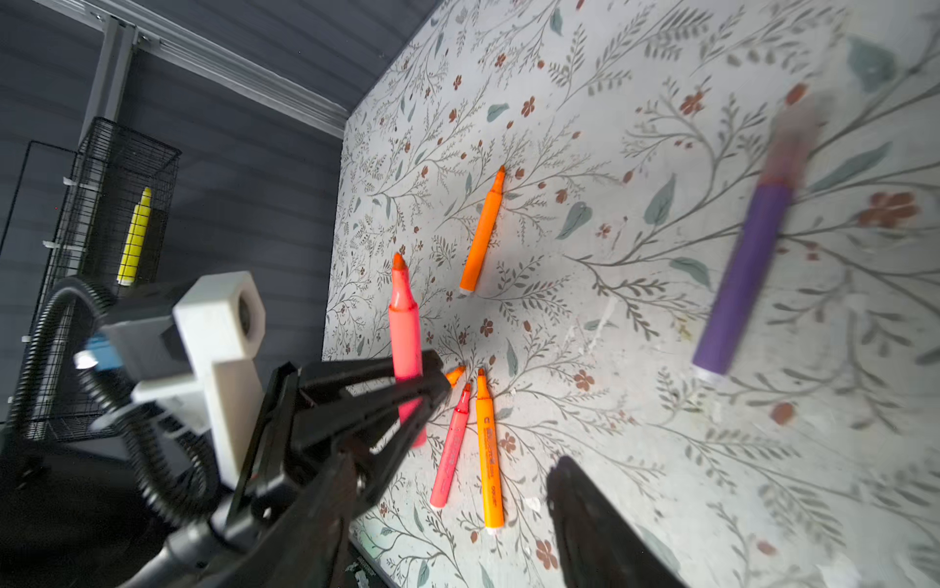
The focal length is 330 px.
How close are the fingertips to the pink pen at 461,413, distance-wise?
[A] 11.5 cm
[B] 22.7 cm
B

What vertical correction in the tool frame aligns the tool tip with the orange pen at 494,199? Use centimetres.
1.6 cm up

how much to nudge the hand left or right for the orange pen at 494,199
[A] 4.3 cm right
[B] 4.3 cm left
A

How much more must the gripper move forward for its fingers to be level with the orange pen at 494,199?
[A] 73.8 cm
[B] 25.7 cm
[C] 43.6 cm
B

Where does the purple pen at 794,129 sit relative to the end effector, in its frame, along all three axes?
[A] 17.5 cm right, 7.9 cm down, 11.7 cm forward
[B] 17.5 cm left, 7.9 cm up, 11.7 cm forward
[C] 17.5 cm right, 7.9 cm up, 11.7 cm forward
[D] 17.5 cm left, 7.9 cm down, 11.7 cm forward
C

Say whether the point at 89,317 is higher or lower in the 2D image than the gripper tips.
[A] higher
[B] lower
A

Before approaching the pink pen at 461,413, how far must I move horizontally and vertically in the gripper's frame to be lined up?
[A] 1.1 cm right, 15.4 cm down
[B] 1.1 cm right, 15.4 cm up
A

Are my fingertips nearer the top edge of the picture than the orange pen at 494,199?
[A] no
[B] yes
A

